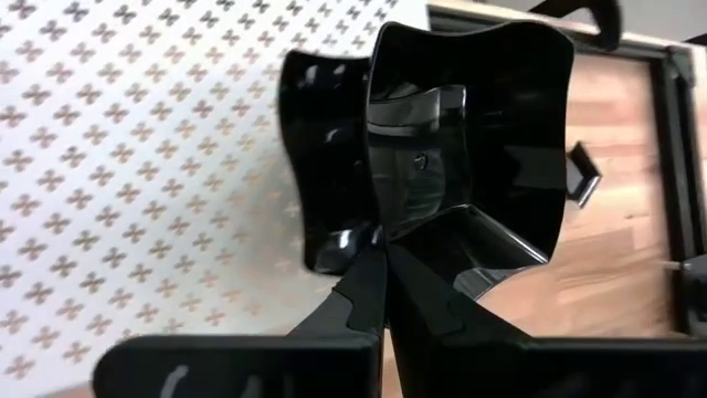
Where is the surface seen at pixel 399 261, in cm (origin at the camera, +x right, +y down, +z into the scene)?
(1.1, 1.5, 9.2)

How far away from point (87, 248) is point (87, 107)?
54 mm

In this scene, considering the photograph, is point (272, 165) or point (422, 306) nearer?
point (422, 306)

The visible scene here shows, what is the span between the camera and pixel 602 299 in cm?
47.5

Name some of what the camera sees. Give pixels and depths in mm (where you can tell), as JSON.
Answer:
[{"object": "wavy-edged plate", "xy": [470, 132]}, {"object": "white perforated shelf", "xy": [132, 166], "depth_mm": 142}]

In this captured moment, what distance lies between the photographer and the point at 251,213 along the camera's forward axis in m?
0.160

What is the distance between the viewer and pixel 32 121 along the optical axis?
130 mm

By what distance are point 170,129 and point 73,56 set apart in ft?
0.139

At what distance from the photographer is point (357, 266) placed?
0.088 meters

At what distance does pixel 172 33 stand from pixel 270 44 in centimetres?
4.1

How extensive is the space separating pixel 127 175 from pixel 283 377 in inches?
5.41

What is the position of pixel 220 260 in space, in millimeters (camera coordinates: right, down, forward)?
(-58, 25, 153)

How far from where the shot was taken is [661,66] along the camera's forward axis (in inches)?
21.24

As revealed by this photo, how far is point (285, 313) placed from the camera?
163 mm

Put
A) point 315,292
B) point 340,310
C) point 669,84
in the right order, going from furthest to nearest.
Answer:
1. point 669,84
2. point 315,292
3. point 340,310

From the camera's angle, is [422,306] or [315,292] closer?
[422,306]

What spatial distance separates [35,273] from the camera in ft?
0.416

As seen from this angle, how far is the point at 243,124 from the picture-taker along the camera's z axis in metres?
0.161
